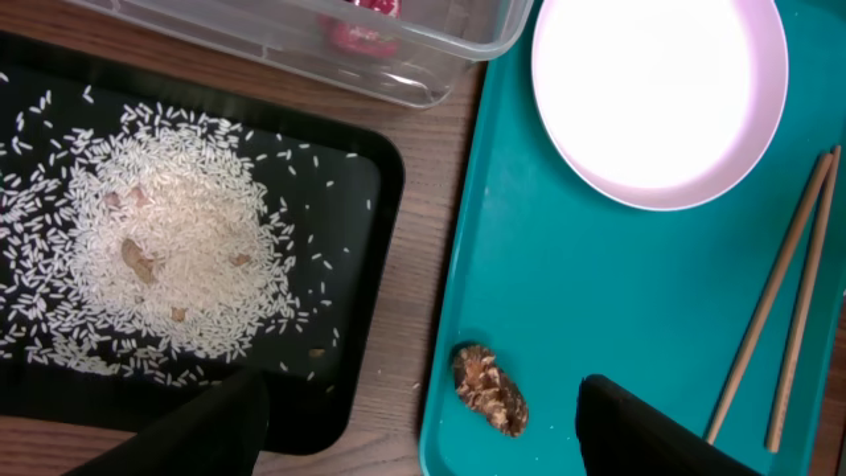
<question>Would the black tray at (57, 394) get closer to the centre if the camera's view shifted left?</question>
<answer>Yes.</answer>
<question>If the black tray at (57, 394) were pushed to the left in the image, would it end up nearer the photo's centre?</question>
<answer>No.</answer>
